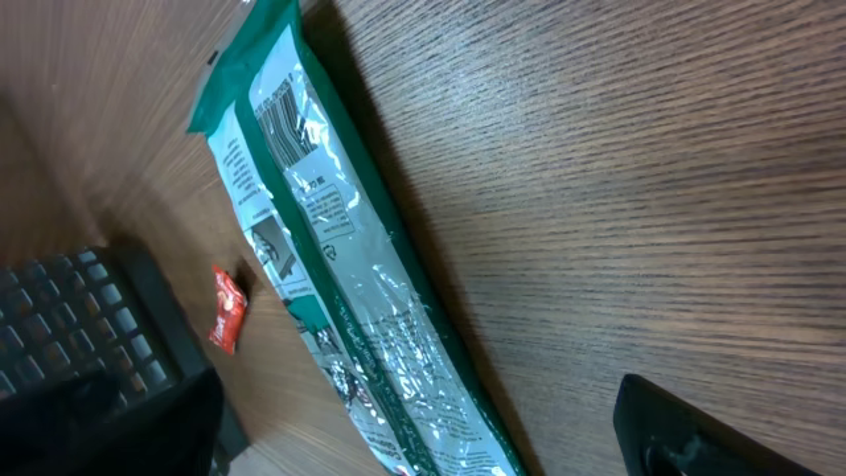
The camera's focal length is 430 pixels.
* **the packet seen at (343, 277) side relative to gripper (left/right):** Left
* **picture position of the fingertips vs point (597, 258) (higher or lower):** Lower
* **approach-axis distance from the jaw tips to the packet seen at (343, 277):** 10.9 centimeters
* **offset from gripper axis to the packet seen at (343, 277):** 3.7 centimeters left, 3.3 centimeters down
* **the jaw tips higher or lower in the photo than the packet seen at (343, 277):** Lower
